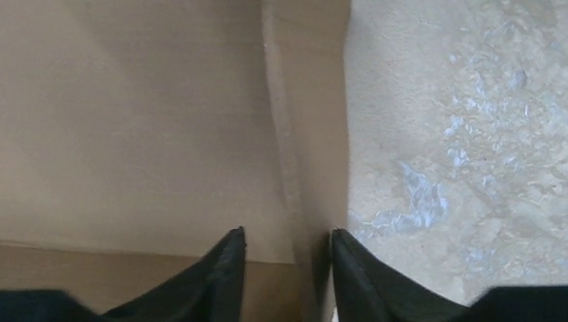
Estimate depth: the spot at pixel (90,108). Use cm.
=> 19.0 cm.
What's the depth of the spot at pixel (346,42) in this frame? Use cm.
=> Its depth is about 17.6 cm.
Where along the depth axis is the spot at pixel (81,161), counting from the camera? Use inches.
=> 7.7 in, roughly.
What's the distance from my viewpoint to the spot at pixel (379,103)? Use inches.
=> It's 7.1 in away.
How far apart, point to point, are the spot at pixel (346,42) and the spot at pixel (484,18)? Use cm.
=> About 5.7 cm, straight-line.
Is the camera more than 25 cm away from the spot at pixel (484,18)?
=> No
